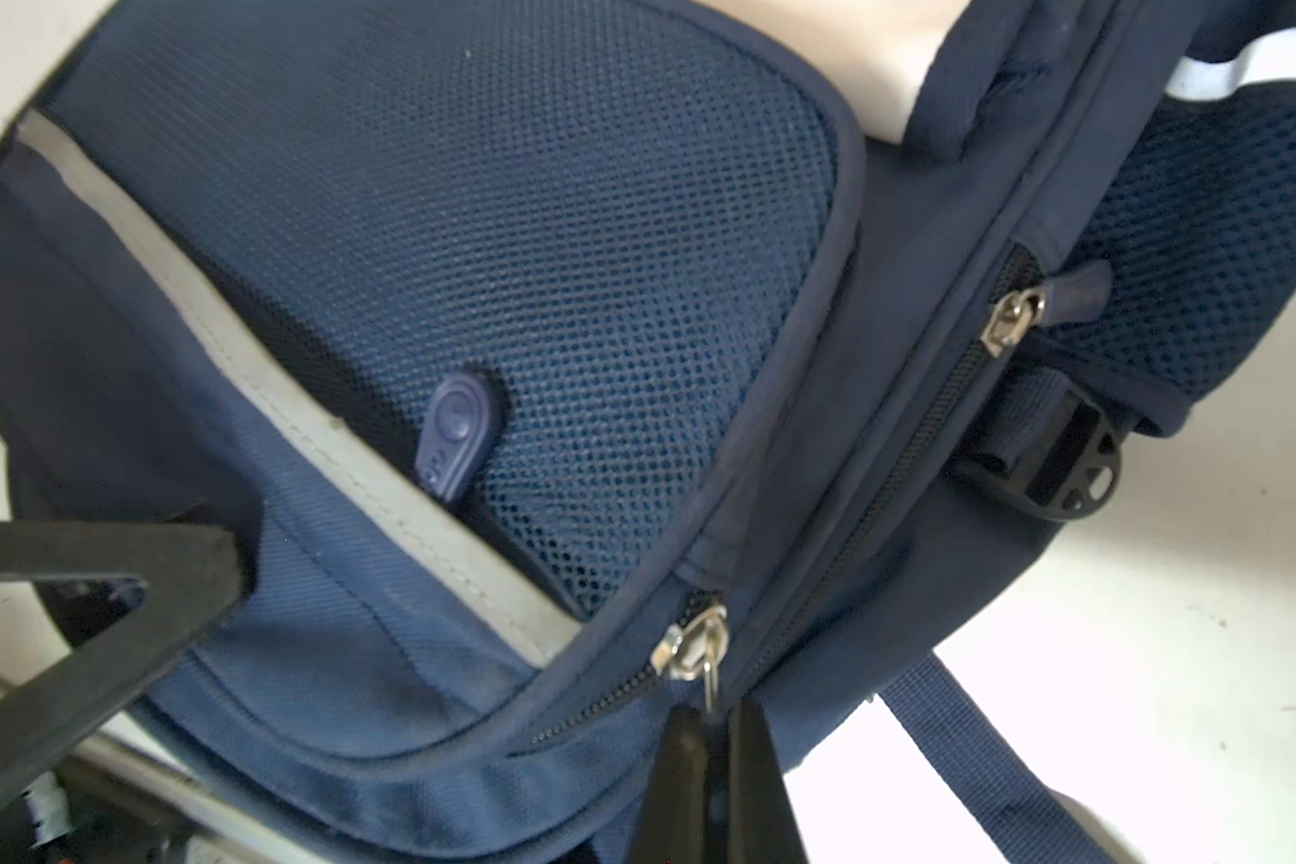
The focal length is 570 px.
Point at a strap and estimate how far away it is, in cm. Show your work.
Position in the image: (1044, 843)
Opposite edges: (1001, 850), (1055, 799)
Size in the image = √((1055 - 1001)² + (850 - 799)²) = 74 px
True size ≈ 2.3 cm
Distance = focal length · true size / size in the image = 570 · 2.3 / 74 = 17.7 cm
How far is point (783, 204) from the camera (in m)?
0.095
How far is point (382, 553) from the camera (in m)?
0.101
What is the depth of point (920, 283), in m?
0.098
